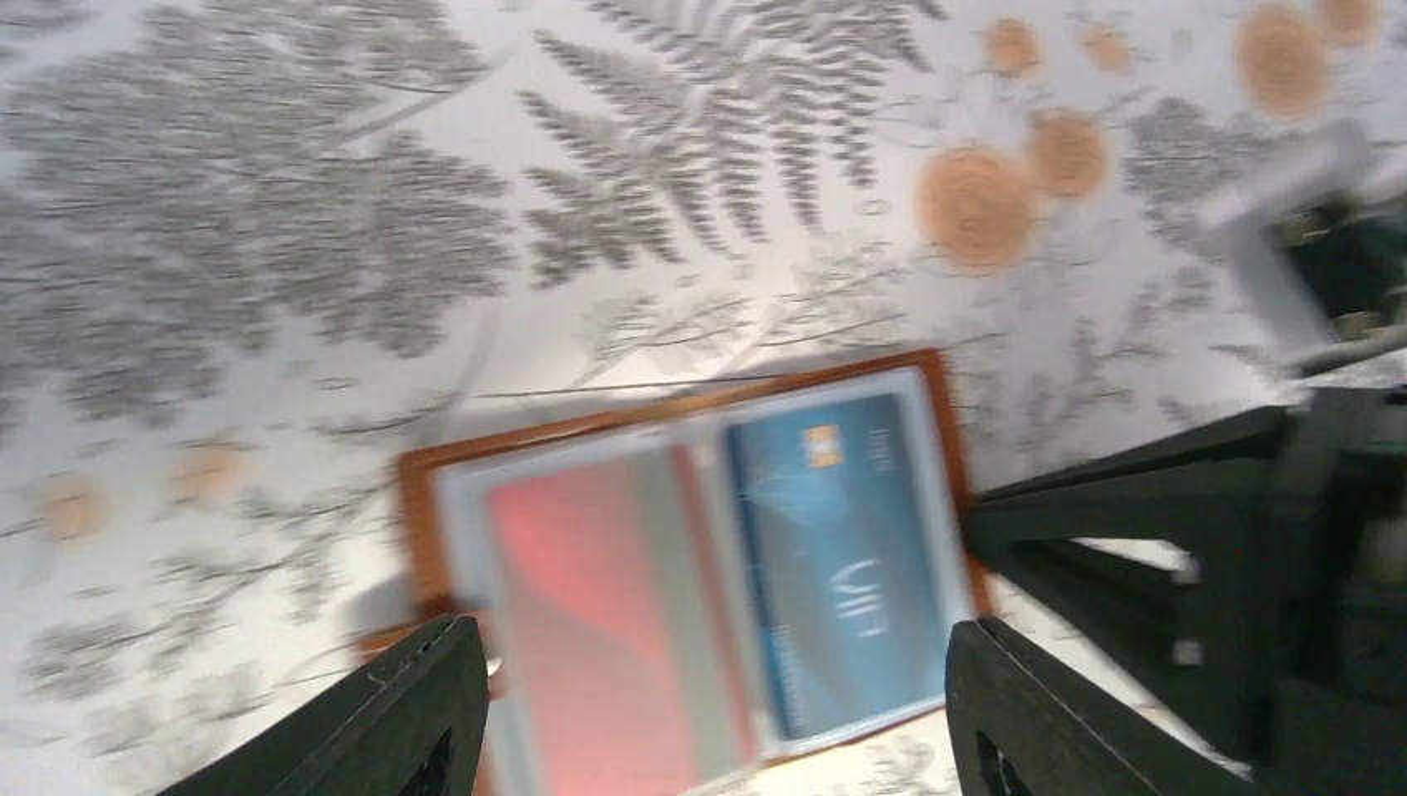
Input: Actual length of the blue card, please.
Output: Looks like 0.086 meters.
Input: What is the Euclidean distance between the blue card at pixel (851,630) and the card holder at pixel (652,589)?
Output: 0.056 meters
Input: Along the viewing direction, how far away is the card holder at pixel (652,589)?
Output: Depth: 0.184 meters.
